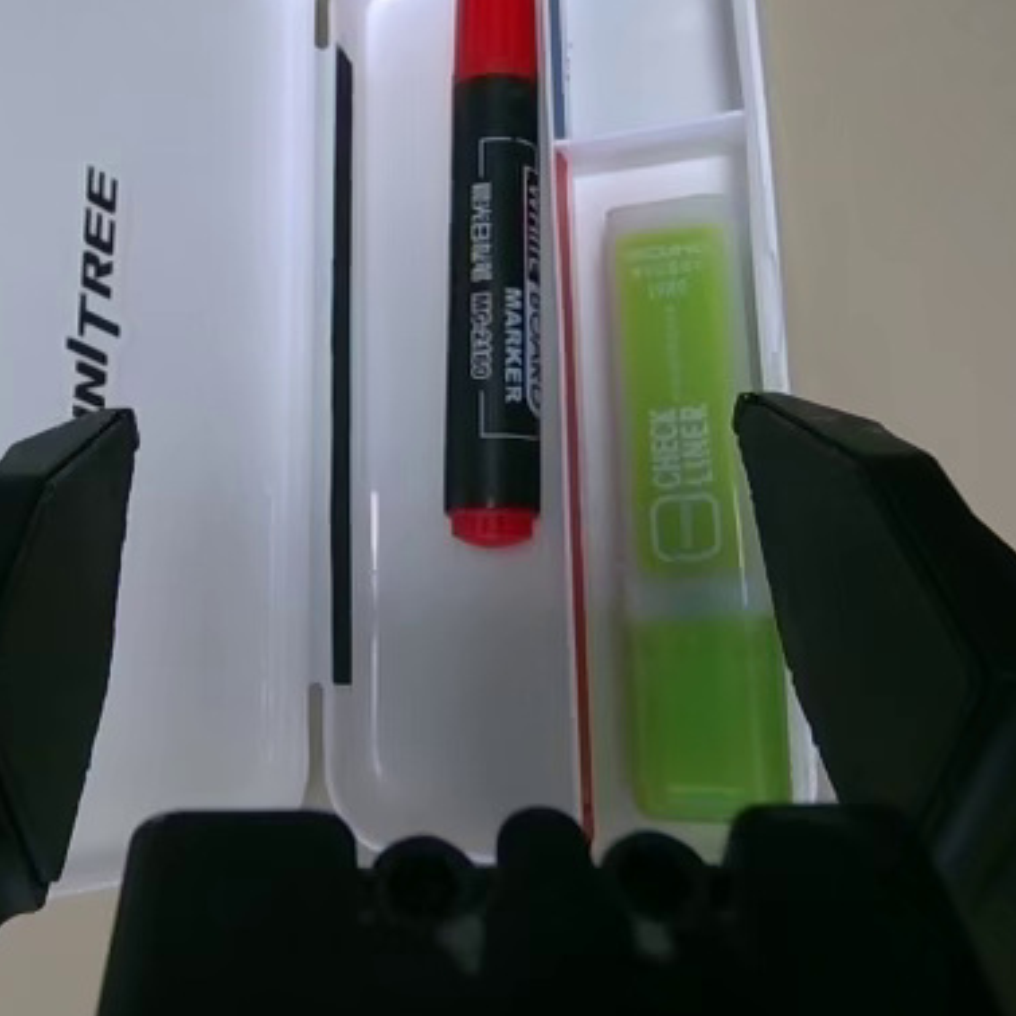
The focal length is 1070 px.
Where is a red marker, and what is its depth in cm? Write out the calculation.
Location: (495, 329)
Edge pixels: (452, 247), (538, 247)
Size in the image = 538 - 452 = 86 px
True size ~ 1.7 cm
Distance = focal length * true size / size in the image = 1070 * 1.7 / 86 = 21.2 cm
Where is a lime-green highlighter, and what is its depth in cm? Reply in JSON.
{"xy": [686, 533], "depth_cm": 18.4}
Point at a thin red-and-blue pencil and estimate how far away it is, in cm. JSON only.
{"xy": [576, 560], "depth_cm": 19.5}
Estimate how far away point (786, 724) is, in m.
0.174
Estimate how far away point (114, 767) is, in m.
0.179
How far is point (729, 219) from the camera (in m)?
0.198
